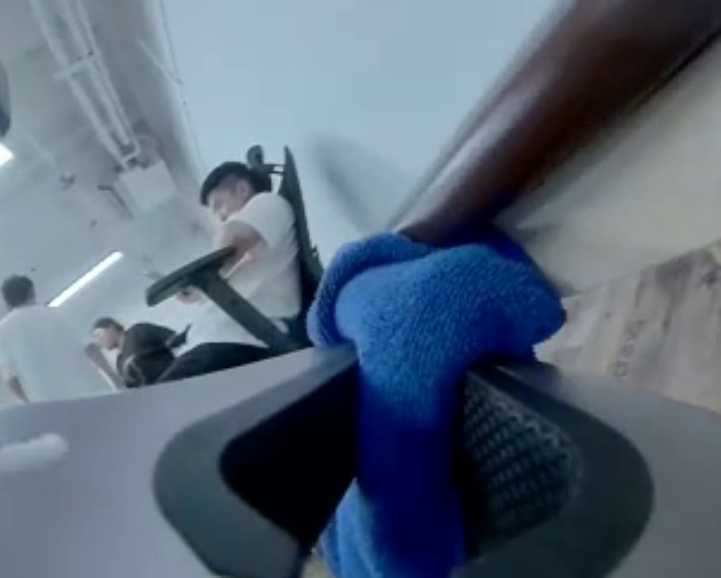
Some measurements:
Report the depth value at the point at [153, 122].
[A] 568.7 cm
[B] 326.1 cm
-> B
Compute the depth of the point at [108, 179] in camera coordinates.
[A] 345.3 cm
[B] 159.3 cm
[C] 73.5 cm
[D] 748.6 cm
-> A
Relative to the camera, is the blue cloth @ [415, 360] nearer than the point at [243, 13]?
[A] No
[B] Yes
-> B
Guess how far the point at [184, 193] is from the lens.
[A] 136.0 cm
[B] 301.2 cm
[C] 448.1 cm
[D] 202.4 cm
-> C
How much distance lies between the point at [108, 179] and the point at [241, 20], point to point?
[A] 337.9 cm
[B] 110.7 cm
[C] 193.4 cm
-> A
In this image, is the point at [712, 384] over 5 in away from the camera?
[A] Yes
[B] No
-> A
